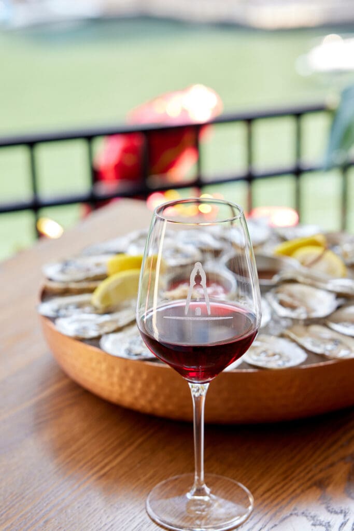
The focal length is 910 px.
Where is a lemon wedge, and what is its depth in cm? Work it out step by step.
Pixel: (321, 261)
Opposite edges: (295, 250), (346, 270)
Span in the image = sqrt((346 - 295)**2 + (270 - 250)**2) = 55 px
Actual span ~ 6.2 cm
Distance from the camera = focal length * actual span / span in the image = 910 * 6.2 / 55 = 102.6 cm
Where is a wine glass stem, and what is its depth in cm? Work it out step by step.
Pixel: (198, 439)
Opposite edges: (198, 383), (198, 497)
Span in the image = 497 - 383 = 114 px
Actual span ~ 8.8 cm
Distance from the camera = focal length * actual span / span in the image = 910 * 8.8 / 114 = 70.2 cm
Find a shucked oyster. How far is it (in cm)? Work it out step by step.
Pixel: (94, 324)
Opposite edges: (57, 329), (135, 317)
Span in the image = sqrt((135 - 57)**2 + (329 - 317)**2) = 79 px
Actual span ~ 7.6 cm
Distance from the camera = focal length * actual span / span in the image = 910 * 7.6 / 79 = 87.5 cm
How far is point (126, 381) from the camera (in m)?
0.822
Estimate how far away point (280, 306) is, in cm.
90.9
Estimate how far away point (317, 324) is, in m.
0.876
